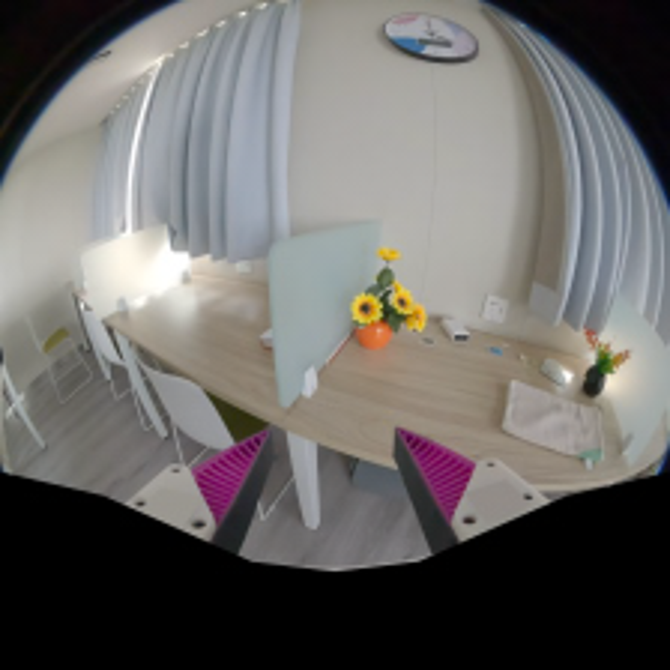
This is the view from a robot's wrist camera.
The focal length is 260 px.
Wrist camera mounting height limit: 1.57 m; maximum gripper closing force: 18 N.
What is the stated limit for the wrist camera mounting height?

The wrist camera mounting height limit is 1.57 m.

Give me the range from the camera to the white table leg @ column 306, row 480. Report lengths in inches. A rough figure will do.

27 inches

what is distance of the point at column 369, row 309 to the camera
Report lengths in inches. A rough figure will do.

23 inches

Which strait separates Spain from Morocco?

The Strait of Gibraltar

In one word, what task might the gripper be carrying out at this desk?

Tidying

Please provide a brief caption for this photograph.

Gripper facing a partitioned wooden desk

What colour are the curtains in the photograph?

Pale greyish blue

